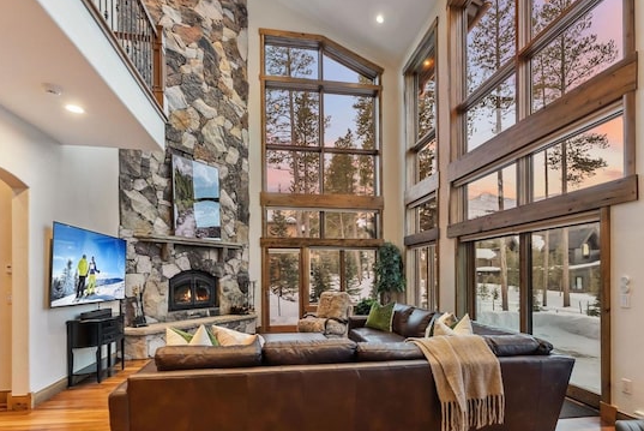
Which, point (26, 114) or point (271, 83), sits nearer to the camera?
point (26, 114)

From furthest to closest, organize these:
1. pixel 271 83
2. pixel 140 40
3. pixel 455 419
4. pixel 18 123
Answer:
pixel 271 83, pixel 140 40, pixel 18 123, pixel 455 419

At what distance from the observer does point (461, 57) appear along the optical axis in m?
6.83

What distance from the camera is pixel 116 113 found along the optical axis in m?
3.81

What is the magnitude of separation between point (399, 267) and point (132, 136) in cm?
603

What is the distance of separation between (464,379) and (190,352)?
188cm

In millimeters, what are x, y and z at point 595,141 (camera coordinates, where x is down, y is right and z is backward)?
(-731, 2704, -4084)

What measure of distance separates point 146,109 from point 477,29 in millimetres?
5132

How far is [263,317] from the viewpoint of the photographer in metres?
8.43

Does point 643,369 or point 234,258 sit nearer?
point 643,369

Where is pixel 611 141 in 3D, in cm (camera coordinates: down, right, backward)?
(-70, 273, -391)

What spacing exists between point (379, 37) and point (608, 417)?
25.4 ft

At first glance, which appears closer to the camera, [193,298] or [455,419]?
[455,419]

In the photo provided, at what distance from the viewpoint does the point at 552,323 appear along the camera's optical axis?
4.57 m

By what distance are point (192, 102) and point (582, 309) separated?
6.65 meters

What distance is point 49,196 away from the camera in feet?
14.5

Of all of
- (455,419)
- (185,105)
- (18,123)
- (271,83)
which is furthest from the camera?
(271,83)

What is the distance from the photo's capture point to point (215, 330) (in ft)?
10.6

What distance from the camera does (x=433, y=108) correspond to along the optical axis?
26.1 ft

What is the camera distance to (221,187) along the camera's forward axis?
789cm

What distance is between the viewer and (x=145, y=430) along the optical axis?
2.46m

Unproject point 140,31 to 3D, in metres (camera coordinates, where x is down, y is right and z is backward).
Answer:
(-2.12, -2.09, -4.77)

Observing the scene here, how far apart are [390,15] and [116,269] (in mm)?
6715
